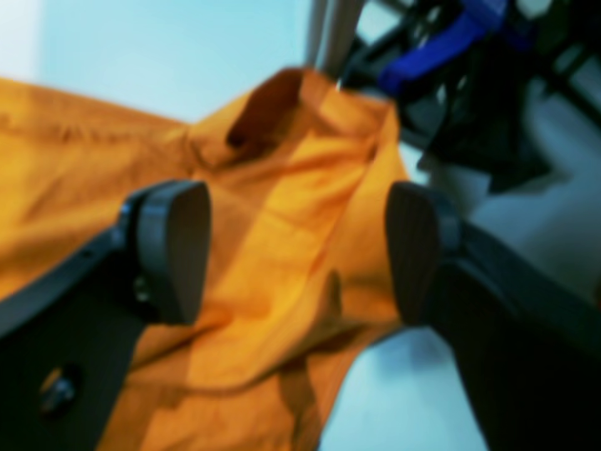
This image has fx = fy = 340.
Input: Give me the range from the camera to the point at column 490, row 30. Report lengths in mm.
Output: Approx. 226 millimeters.
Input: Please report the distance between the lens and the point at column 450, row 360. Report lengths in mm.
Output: Approx. 233 millimeters.
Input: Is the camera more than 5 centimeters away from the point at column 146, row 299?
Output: Yes.
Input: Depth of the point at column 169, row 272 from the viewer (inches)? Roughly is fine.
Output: Approx. 3 inches.
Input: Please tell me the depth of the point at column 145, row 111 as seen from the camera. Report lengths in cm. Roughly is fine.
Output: Approx. 23 centimeters.
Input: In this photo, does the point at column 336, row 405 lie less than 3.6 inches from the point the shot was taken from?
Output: No.
